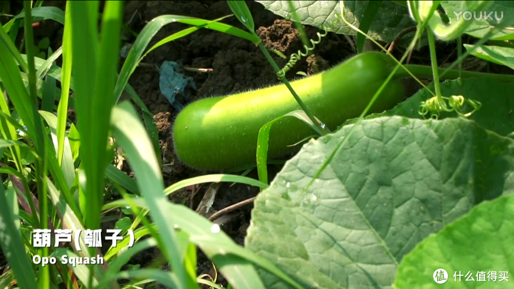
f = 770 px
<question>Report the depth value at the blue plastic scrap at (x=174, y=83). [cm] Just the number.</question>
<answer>93.1</answer>
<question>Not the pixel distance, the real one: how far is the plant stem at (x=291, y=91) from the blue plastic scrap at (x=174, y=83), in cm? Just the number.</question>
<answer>24.7</answer>
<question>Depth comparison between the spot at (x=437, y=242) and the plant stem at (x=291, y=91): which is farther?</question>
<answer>plant stem at (x=291, y=91)</answer>
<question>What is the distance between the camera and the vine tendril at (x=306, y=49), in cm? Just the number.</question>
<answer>76.8</answer>
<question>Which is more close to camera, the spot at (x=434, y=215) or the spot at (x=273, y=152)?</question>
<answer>spot at (x=434, y=215)</answer>
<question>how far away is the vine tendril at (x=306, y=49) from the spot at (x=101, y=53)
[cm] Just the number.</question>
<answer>30.7</answer>
